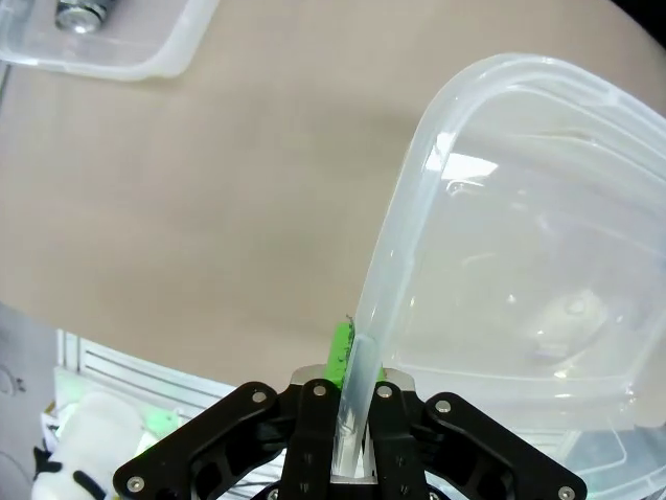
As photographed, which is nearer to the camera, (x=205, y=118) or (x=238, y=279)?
(x=205, y=118)

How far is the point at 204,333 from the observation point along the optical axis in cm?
37.2

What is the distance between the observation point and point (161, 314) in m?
0.364

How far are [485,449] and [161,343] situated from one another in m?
0.369

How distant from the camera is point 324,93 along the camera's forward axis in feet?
1.085

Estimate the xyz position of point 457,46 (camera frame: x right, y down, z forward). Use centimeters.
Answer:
(12.4, -20.4, 32.8)

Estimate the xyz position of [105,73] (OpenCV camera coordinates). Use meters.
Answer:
(-0.229, -0.178, 0.304)

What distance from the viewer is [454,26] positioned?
0.323 metres

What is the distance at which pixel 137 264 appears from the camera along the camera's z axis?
35.0cm

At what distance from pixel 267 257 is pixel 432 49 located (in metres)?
0.261

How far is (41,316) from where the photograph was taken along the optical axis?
1.158 ft

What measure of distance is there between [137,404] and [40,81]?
502mm

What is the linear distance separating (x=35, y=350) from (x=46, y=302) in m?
1.355

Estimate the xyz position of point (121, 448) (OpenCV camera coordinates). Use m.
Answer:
(-0.323, 0.301, 0.460)

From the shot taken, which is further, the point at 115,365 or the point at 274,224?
the point at 115,365

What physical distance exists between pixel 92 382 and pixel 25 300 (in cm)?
24.4

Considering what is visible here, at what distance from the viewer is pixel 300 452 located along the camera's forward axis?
0.082 m

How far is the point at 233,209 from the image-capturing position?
0.347 meters

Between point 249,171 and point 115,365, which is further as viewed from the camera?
point 115,365

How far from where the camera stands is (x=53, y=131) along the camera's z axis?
31.1 centimetres

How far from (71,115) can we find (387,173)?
0.332 metres
